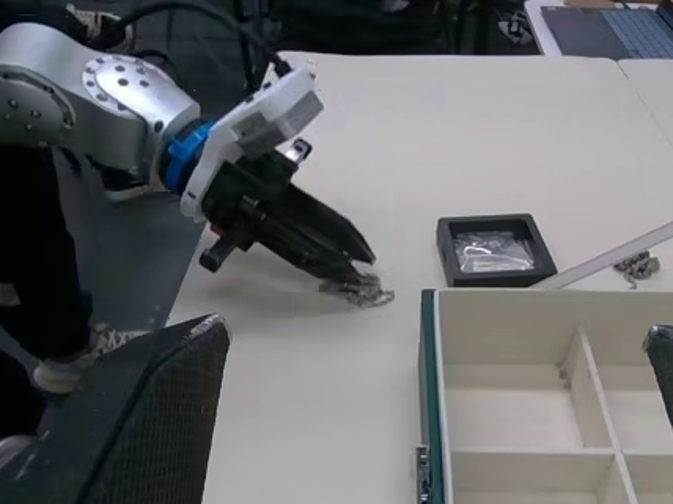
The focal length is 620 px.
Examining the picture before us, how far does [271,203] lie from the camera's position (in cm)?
36.9

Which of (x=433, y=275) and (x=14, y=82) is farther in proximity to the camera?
(x=433, y=275)

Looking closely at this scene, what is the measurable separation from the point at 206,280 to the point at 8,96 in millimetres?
150

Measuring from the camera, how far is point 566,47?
1.075m

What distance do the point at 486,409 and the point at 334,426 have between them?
8.0 cm

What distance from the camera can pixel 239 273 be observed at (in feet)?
1.365

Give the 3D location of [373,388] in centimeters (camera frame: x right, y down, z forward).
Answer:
(2.0, 7.6, 33.6)

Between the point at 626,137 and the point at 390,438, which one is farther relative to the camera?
the point at 626,137

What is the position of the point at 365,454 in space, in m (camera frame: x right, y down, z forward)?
(0.014, 0.102, 0.304)

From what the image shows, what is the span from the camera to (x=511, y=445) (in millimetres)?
296

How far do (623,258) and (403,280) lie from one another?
149mm

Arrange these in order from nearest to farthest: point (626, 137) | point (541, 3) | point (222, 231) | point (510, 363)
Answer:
point (510, 363) → point (222, 231) → point (626, 137) → point (541, 3)

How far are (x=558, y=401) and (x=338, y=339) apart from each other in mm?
130

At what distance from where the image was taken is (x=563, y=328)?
31.5 centimetres

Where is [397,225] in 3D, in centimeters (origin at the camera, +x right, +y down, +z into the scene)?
(4.4, -1.9, 44.6)

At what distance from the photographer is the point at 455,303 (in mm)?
310

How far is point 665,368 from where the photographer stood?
0.095 meters

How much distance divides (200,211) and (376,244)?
124 millimetres

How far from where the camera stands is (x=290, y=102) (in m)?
0.331

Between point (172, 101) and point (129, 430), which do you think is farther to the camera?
point (172, 101)

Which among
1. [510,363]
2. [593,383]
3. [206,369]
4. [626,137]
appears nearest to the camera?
[206,369]

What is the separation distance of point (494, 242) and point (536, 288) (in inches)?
4.53

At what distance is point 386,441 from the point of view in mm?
309
